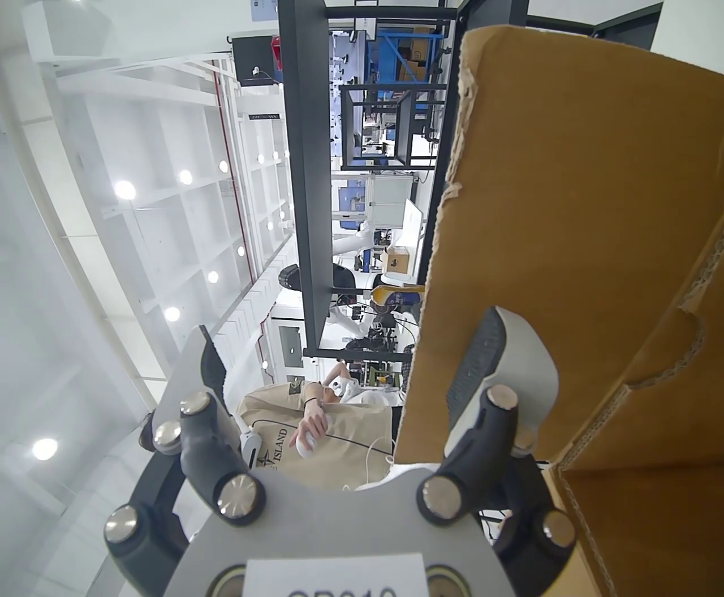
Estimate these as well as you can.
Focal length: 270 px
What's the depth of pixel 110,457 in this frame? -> Roughly 378.4 centimetres from the viewpoint.
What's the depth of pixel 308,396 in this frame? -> Roughly 101.2 centimetres from the viewpoint.
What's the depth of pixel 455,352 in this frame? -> Roughly 12.1 centimetres from the viewpoint.
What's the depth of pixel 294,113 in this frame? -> Roughly 46.2 centimetres from the viewpoint.
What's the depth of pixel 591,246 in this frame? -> Roughly 9.5 centimetres from the viewpoint.
